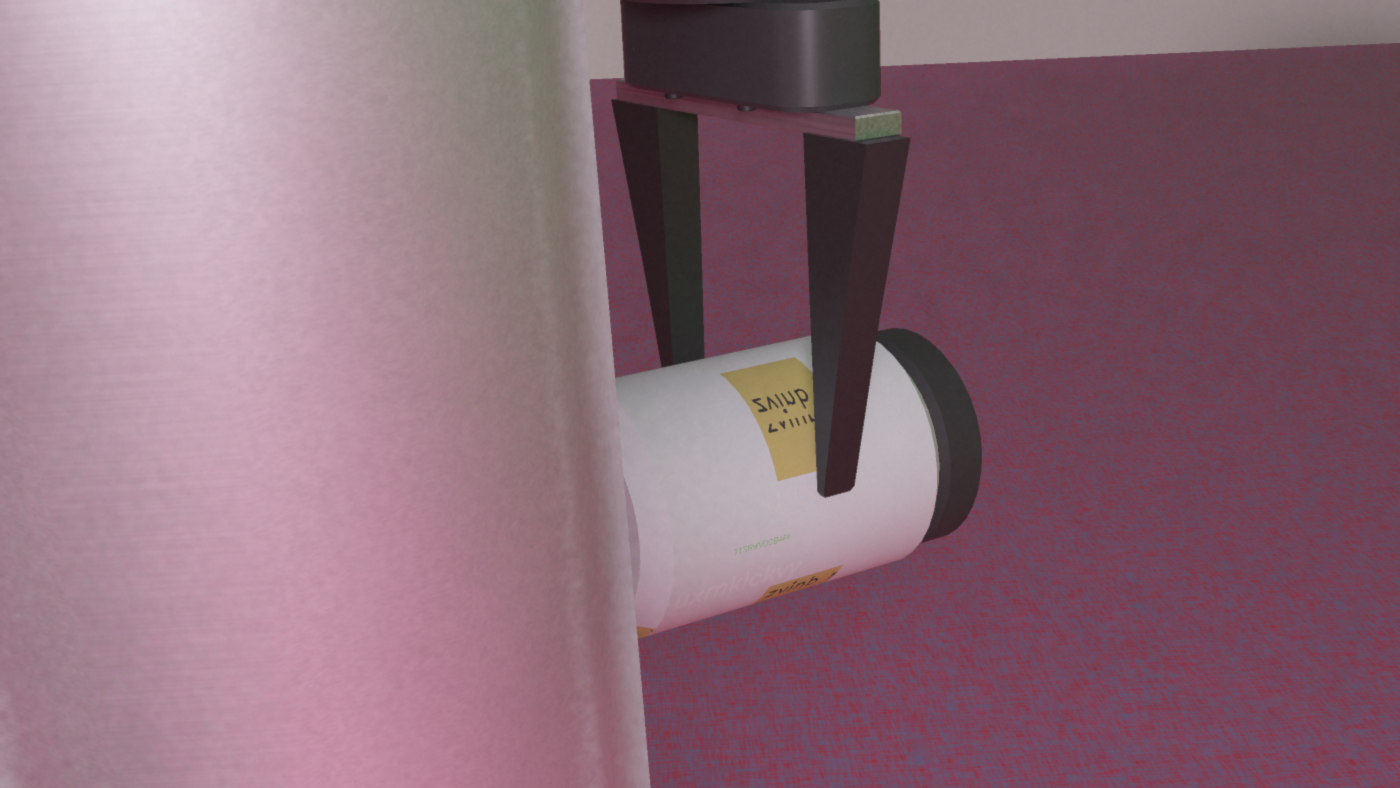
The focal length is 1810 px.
Input: What's the distance between the point at <961, 68> and the point at <44, 342> (centimetres)? No need to be exact.
Output: 417 cm
Input: What's the distance between the point at <1326, 231> and the jar at <757, 475> (centimetres)? No need to be exact.
Output: 201 cm
Input: What's the distance between the point at <611, 248> and the point at <723, 79> (centimetres)? No need to be exact.
Output: 192 cm
Input: What's the distance between the point at <1122, 281> and the point at <551, 510> (centimetres)? No need to be exact.
Output: 201 cm
Input: Depth check: which is nearer the camera, the jar at <757, 475> or the point at <551, 510>?
Output: the point at <551, 510>
Input: Depth to the point at <1326, 231>, please. I need it in centimetres. No need to be exact.
Output: 230 cm
